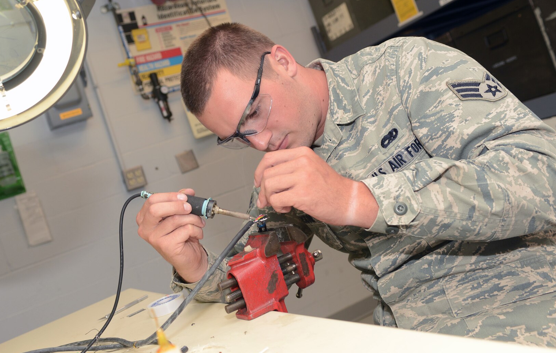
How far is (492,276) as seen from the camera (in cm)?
101

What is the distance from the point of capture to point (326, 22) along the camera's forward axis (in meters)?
3.06

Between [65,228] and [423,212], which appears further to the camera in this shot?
[65,228]

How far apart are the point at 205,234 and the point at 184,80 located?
1497 mm

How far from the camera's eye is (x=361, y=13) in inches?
111

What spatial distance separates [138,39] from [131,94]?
12.1 inches

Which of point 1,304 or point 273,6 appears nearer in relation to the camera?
point 1,304

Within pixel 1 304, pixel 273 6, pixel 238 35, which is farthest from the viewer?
pixel 273 6

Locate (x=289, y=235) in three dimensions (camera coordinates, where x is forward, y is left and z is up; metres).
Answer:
(1.10, -0.03, -0.13)

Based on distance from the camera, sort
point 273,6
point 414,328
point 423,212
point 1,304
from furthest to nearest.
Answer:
1. point 273,6
2. point 1,304
3. point 414,328
4. point 423,212

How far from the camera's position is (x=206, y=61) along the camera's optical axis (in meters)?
1.24

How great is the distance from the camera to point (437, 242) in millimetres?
1056

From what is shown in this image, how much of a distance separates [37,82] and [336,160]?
2.26 feet

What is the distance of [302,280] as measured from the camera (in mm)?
1095

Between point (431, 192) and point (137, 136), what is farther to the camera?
point (137, 136)

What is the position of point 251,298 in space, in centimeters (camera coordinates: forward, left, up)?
(97, 5, -24)

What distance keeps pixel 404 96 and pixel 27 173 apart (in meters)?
1.92

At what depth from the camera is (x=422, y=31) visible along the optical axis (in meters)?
2.73

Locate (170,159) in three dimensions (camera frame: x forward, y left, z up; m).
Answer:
(2.64, 0.59, 0.09)

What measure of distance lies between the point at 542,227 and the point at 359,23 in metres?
2.15

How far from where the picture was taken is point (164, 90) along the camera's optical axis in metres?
2.60

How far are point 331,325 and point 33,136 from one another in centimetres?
205

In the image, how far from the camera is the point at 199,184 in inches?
106
